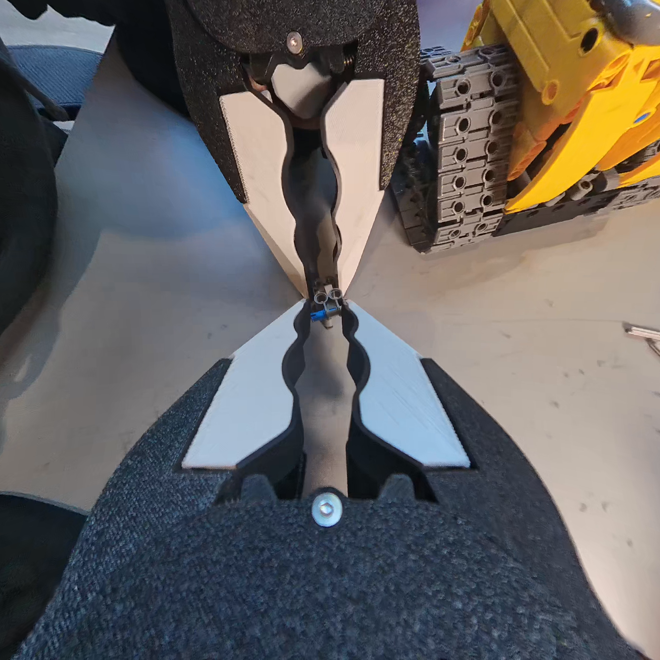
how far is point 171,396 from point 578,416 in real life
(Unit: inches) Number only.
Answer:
9.4
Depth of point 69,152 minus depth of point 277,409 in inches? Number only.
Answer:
5.0
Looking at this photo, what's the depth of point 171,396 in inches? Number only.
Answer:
6.4
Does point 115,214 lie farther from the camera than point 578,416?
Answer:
Yes
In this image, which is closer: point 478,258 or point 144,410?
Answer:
point 144,410
